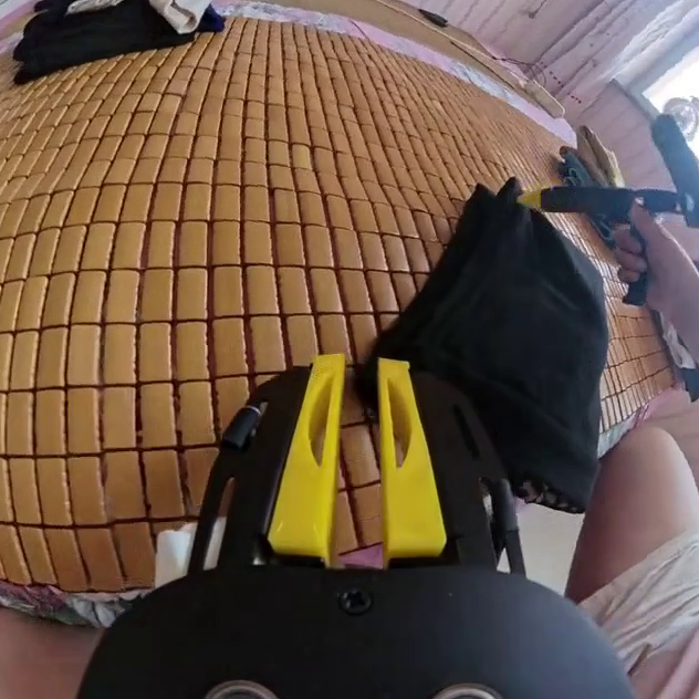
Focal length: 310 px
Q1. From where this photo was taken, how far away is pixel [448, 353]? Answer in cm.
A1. 23.7

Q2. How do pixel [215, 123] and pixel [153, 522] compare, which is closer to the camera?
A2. pixel [153, 522]

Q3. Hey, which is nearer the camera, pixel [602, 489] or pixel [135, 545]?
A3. pixel [135, 545]

